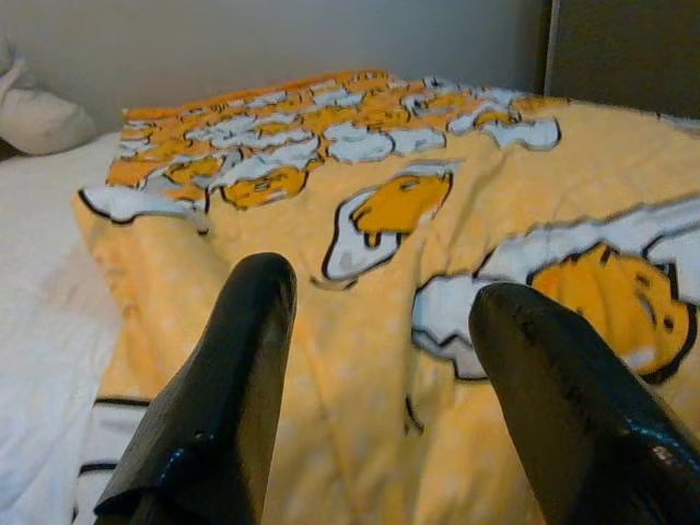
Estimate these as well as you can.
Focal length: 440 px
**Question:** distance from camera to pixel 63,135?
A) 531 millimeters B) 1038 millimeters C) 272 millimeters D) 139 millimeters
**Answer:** B) 1038 millimeters

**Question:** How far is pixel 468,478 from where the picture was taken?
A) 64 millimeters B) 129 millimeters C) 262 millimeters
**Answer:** C) 262 millimeters

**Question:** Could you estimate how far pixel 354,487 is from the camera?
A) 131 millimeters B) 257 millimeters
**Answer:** B) 257 millimeters

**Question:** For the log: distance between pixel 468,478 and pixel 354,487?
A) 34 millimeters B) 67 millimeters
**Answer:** B) 67 millimeters

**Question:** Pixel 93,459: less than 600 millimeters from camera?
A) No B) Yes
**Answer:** B) Yes

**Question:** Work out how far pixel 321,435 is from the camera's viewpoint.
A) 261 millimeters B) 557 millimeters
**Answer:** A) 261 millimeters

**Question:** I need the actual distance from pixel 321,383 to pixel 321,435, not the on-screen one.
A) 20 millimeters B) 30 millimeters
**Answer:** B) 30 millimeters

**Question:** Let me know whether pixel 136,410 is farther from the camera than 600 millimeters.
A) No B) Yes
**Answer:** A) No

